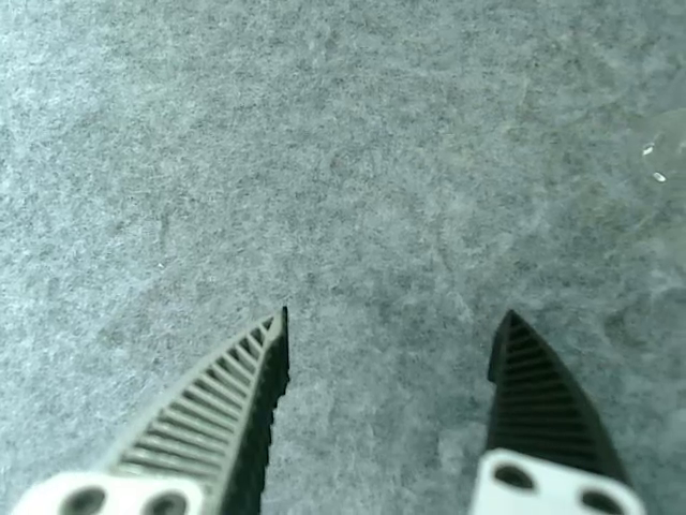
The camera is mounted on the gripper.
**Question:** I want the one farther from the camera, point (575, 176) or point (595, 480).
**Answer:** point (575, 176)

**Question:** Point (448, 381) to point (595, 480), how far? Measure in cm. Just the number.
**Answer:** 9.9

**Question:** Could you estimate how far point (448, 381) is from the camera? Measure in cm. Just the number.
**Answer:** 17.2

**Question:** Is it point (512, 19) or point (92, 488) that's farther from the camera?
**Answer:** point (512, 19)

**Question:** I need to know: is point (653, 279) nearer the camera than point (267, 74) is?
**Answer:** Yes

